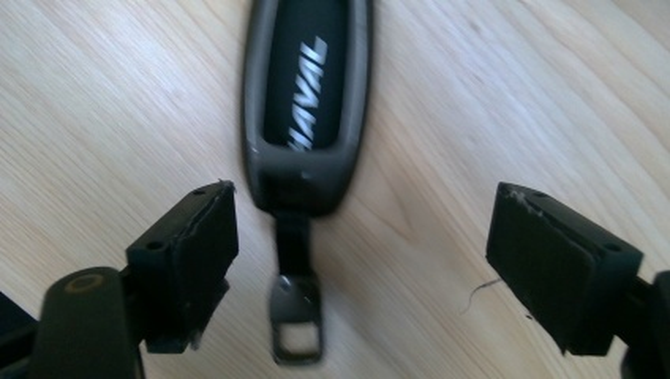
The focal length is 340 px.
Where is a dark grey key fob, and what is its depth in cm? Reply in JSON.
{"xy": [310, 35], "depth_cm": 10.0}
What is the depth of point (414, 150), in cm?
12.3
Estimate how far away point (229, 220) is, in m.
0.094
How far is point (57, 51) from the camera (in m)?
0.113
